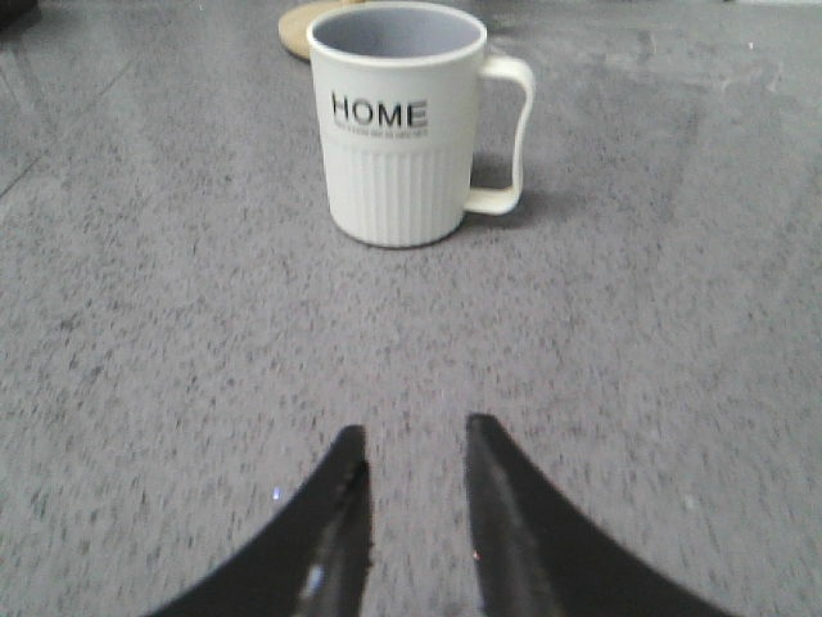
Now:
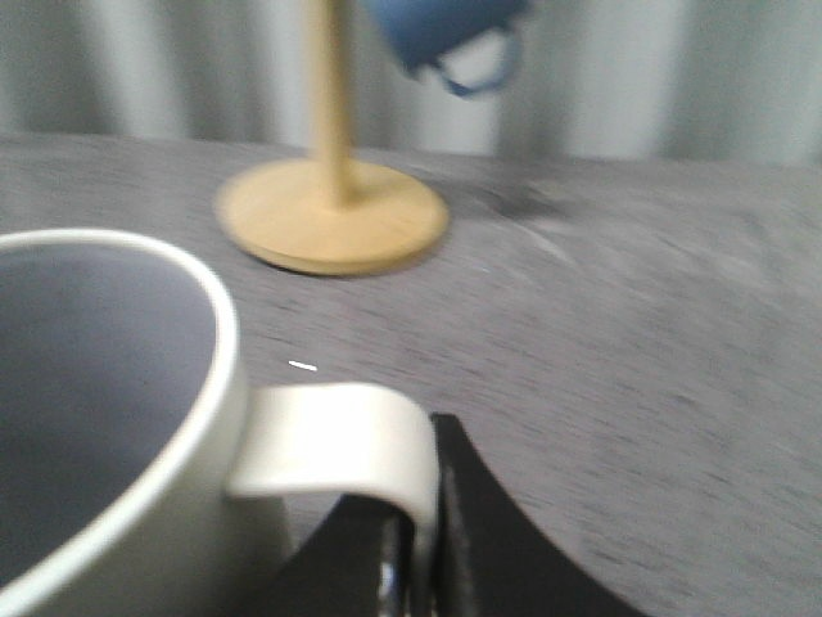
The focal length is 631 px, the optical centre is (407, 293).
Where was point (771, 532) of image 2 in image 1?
[589, 166]
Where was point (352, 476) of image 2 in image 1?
moved
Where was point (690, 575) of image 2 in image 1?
[541, 178]
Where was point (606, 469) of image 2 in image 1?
[509, 146]
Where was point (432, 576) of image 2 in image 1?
on the gripper
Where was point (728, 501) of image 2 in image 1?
[571, 156]
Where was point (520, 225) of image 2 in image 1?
hidden
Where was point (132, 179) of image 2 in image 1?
[204, 18]
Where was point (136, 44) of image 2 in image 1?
out of view
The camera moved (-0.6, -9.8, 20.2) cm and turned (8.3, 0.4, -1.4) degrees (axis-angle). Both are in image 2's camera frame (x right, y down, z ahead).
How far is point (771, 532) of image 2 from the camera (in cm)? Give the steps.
Same point in image 1: (589, 166)
Lens distortion: small
With the camera's turn undone = (589, 166) rotated by (-8.3, -0.4, 1.4) degrees = (583, 264)
Parallax in y = 264 - 532 = -268 px
Pixels from centre = 264 - 293 = -29 px
Depth = (focal length * move down - pixels from centre * move ahead) / parallax = (631 * (-9.8) - (-29) * 20.2) / (-268) = (-6183.8 - (-585.8)) / (-268) = -5598 / (-268) = 20.9 cm
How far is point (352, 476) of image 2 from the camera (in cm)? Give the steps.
Same point in image 1: it moved, so can't triangulate
Depth ~ 8.0 cm
